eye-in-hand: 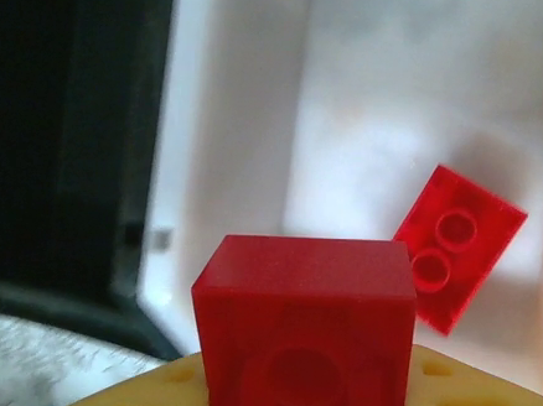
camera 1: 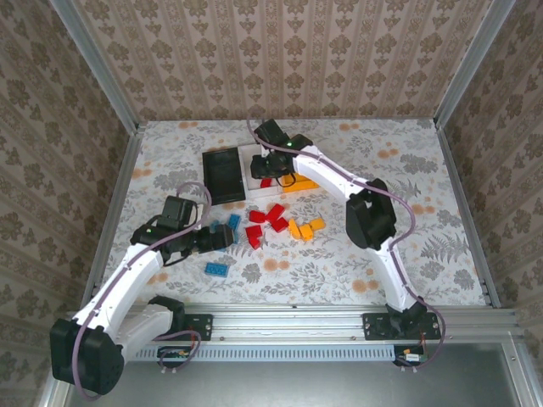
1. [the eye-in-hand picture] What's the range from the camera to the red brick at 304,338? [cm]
6.4 cm
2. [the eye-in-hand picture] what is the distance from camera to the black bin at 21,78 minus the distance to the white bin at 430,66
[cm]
3.8 cm
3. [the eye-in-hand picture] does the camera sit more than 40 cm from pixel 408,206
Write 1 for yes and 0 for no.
0
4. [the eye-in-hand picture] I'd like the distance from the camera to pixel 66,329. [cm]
20.2 cm
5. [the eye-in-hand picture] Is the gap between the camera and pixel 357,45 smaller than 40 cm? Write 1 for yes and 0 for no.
1
